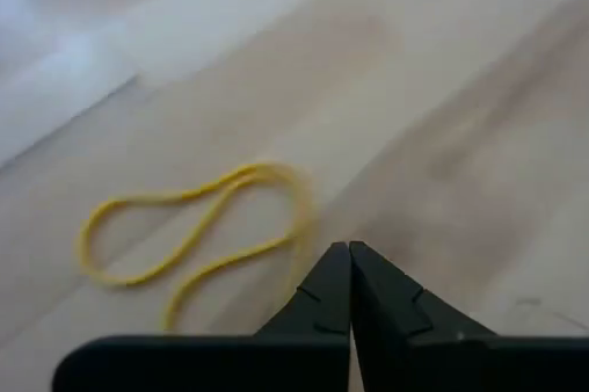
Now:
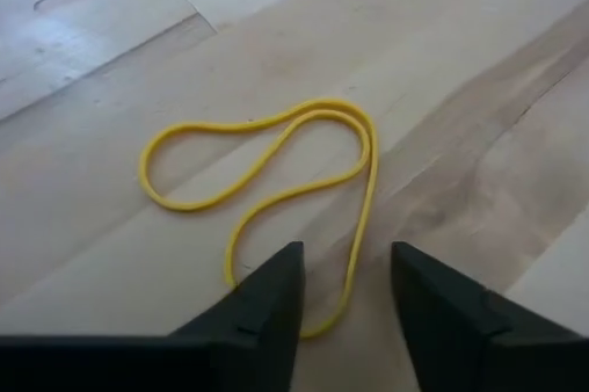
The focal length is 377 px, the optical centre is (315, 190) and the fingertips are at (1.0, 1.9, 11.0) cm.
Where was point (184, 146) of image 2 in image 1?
[123, 219]
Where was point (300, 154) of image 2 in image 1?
[236, 220]
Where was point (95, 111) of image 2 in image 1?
[34, 192]
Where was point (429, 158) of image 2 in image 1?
[365, 212]
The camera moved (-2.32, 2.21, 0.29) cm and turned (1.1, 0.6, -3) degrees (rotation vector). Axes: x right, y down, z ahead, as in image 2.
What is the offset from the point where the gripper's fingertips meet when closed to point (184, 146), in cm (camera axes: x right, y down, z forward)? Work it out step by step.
In image 1: (123, 219)
Lens distortion: small
Corrected for the turn = (123, 219) rotated by (-1.1, -0.6, 3) degrees = (116, 216)
Parallax in y = 216 − 146 = 70 px
Pixels from centre = 216 − 190 = 26 px
Depth = (focal length × move down − pixels from centre × move ahead) ÷ parallax = (377 × 2.21 − 26 × 0.29) ÷ 70 = (833.17 − 7.54) ÷ 70 = 825.63 ÷ 70 = 11.8 cm
Right of the camera = (x − centre x) × depth ÷ focal length = (184 − 315) × 11.8 ÷ 377 = -4.1 cm
Down from the camera = (y − centre y) × depth ÷ focal length = (146 − 190) × 11.8 ÷ 377 = -1.4 cm
From the fingertips = (right, down, depth) − fingertips = (-4.1, -1.4, 11.8) − (1.0, 1.9, 11.0) = (-5.1, -3.3, 0.8) cm
Between the fingers? no
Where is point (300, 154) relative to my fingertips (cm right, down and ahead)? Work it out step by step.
In image 1: (236, 220)
Lens distortion: small
Corrected for the turn = (236, 220) rotated by (-1.1, -0.6, 3) degrees = (230, 223)
Parallax in x = 230 − 300 = -70 px
Pixels from centre = 230 − 315 = -85 px
Depth = (focal length × move right − pixels from centre × move ahead) ÷ parallax = (377 × (-2.32) − (-85) × 0.29) ÷ (-70) = (-874.64 − (-24.65)) ÷ (-70) = -849.99 ÷ (-70) = 12.1 cm
Right of the camera = (x − centre x) × depth ÷ focal length = (300 − 315) × 12.1 ÷ 377 = -0.5 cm
Down from the camera = (y − centre y) × depth ÷ focal length = (154 − 190) × 12.1 ÷ 377 = -1.2 cm
From the fingertips = (right, down, depth) − fingertips = (-0.5, -1.2, 12.1) − (1.0, 1.9, 11.0) = (-1.5, -3.1, 1.1) cm
Between the fingers? no
